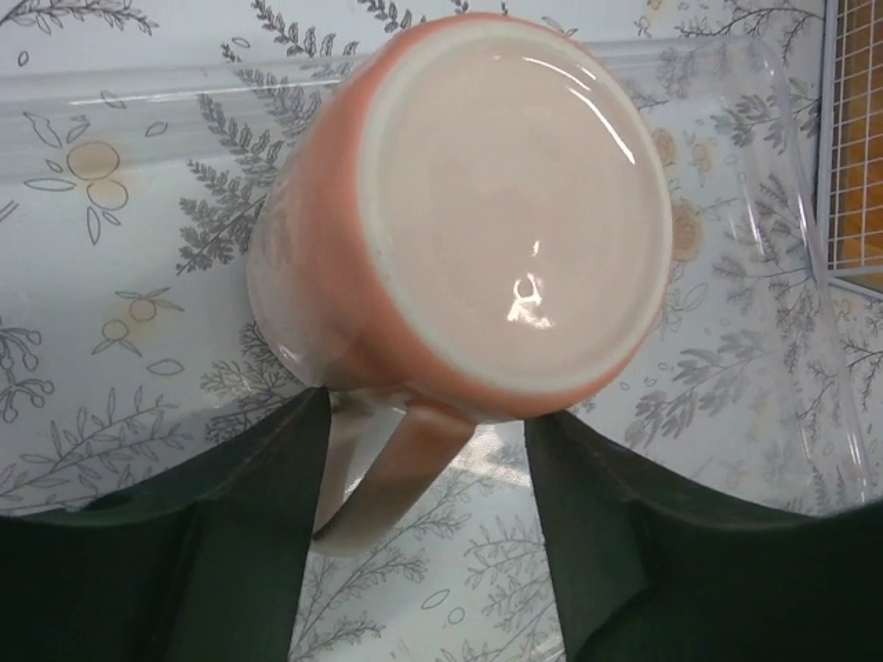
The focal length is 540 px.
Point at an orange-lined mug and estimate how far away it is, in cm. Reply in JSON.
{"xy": [461, 254], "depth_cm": 9.3}
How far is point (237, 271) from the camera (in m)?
0.165
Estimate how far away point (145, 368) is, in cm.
15.4
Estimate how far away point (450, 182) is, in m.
0.094
